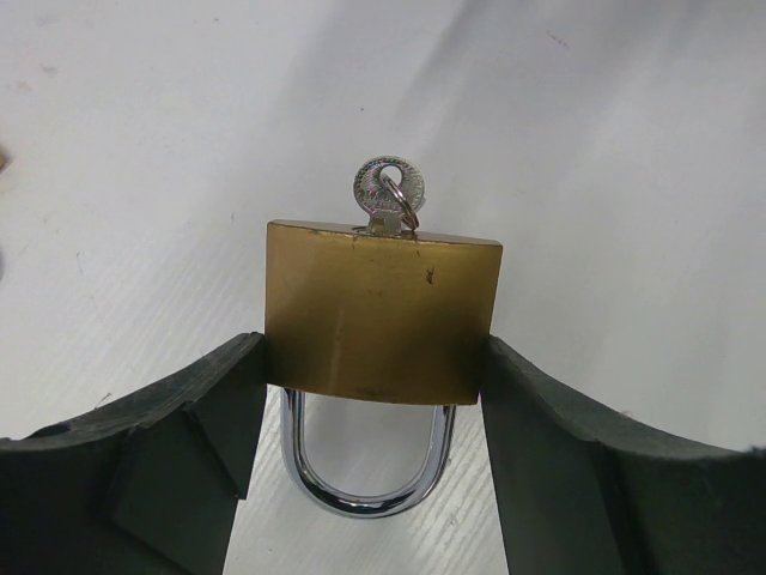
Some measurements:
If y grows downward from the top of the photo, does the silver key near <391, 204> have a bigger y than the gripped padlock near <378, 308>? no
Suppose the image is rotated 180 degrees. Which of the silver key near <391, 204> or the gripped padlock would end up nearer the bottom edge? the silver key
